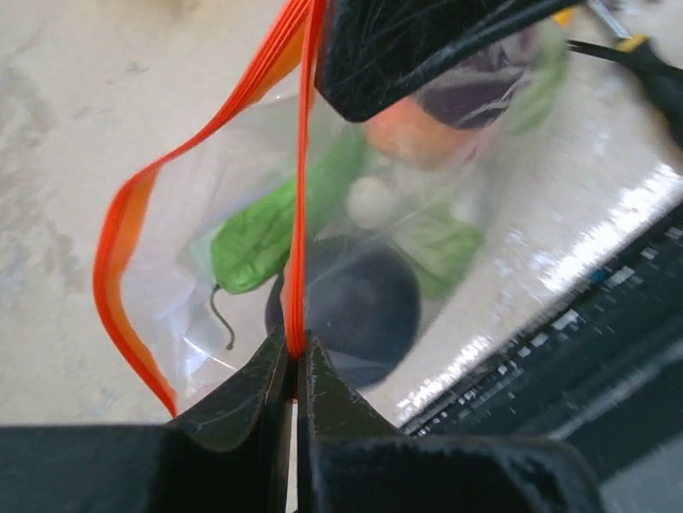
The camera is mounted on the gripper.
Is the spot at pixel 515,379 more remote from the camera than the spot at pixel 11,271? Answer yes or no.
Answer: no
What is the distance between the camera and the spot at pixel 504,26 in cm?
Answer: approx. 7.8 centimeters
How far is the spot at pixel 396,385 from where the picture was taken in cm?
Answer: approx. 37.7 centimeters
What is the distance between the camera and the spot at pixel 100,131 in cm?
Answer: approx. 39.9 centimeters
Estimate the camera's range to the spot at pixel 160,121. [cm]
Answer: approx. 38.5 centimeters
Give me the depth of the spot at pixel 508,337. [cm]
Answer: approx. 35.1 centimeters
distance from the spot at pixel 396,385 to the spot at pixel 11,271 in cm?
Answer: approx. 39.5 centimeters
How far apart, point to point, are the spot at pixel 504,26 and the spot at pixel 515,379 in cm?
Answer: approx. 31.9 centimeters
